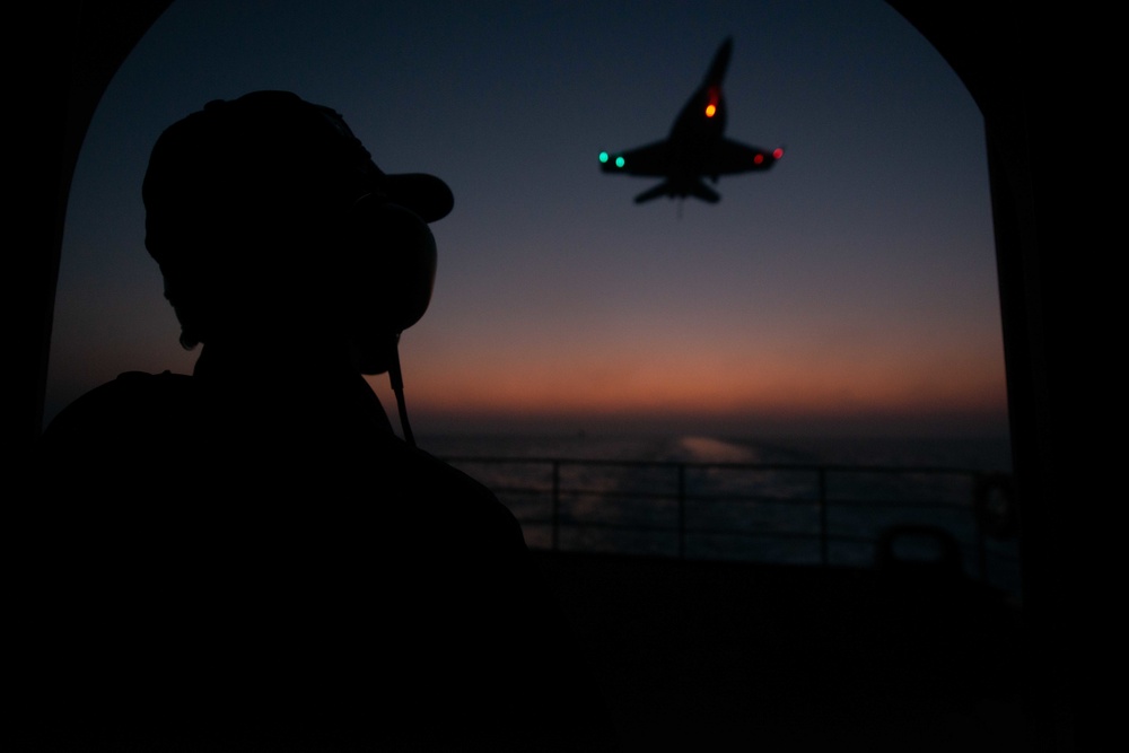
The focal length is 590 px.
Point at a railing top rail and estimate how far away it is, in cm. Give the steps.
Pixel: (714, 464)
Edge pixels: (447, 460), (980, 473)
Apparent span = sqrt((980 - 447)^2 + (473 - 460)^2) = 533 px
True span ≈ 400.0 cm
Distance from the camera = focal length * true span / apparent span = 590 * 400.0 / 533 = 442.8 cm
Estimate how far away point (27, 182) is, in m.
1.194
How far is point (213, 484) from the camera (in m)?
0.889
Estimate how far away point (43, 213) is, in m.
1.202
